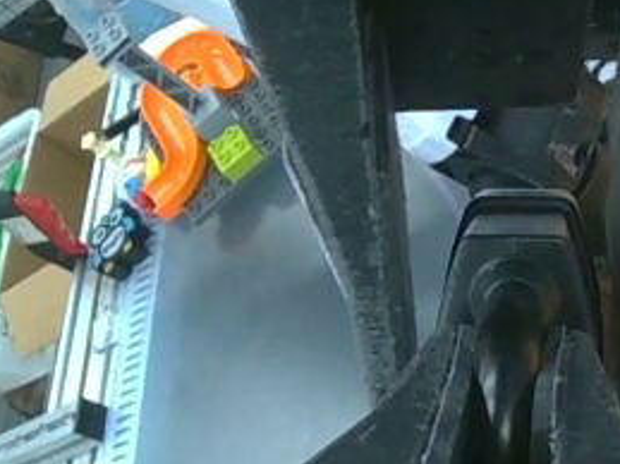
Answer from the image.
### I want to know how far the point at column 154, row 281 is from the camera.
About 91.9 cm

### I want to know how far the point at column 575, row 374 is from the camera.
About 11.4 cm

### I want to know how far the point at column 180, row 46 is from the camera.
About 89.9 cm

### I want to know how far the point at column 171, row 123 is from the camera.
About 89.2 cm

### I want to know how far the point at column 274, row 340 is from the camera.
About 77.3 cm

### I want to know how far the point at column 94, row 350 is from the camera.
About 93.4 cm

